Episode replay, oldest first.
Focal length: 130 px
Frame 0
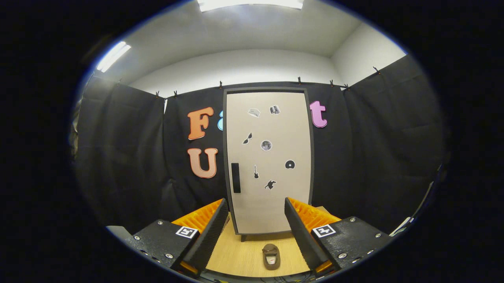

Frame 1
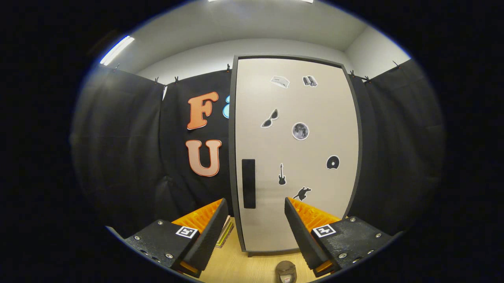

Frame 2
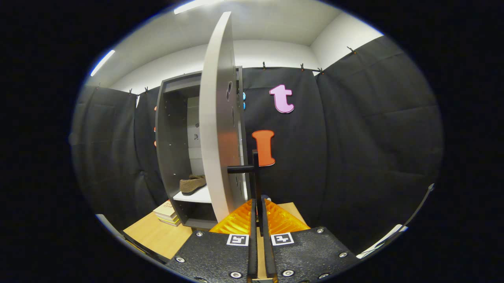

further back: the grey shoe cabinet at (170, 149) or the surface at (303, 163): surface at (303, 163)
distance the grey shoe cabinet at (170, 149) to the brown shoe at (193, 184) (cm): 12.1
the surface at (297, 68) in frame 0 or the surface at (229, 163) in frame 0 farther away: surface at (297, 68) in frame 0
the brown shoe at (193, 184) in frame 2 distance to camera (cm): 30.0
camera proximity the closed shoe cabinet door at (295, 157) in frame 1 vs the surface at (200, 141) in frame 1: closed shoe cabinet door at (295, 157) in frame 1
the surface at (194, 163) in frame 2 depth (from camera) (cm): 38.6
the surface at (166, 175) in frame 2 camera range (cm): 26.3
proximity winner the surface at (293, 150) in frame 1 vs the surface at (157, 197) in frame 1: surface at (293, 150) in frame 1
